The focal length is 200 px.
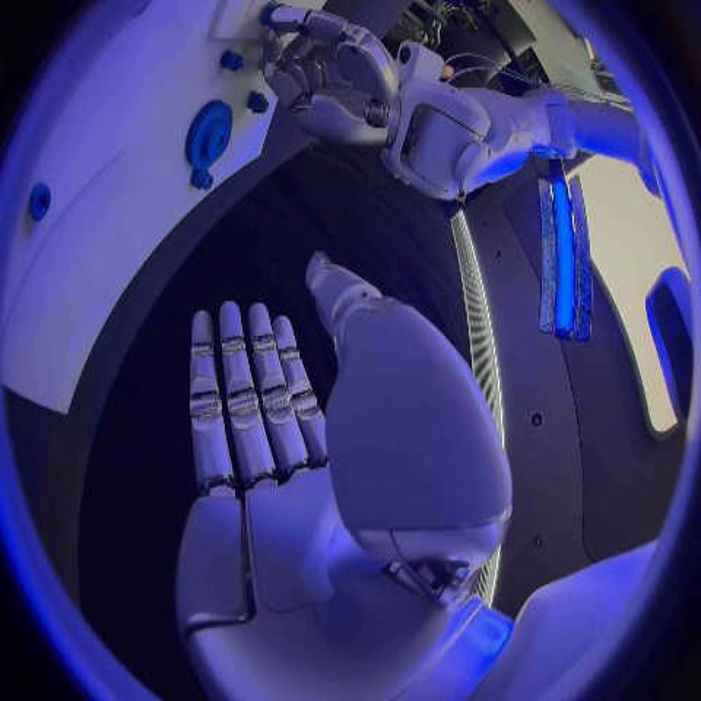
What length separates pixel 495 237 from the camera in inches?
67.26

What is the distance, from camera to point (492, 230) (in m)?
1.770

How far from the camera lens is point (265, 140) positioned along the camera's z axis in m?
0.248

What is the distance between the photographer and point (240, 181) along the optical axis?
27.5 cm

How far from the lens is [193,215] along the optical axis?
20.0 centimetres

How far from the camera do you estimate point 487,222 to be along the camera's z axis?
1881 mm

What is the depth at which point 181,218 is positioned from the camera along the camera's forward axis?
0.167 m

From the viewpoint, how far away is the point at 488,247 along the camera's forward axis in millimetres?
1754

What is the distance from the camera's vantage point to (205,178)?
0.148m
